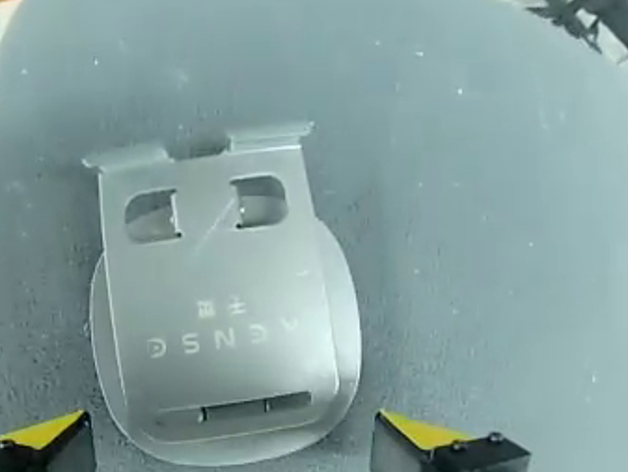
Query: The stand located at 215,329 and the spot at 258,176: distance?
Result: Approximately 0.044 m.
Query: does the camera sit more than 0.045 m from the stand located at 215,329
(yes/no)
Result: Yes.
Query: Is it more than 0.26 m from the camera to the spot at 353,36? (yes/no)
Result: No.
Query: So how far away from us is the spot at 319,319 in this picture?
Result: Approximately 0.106 m.
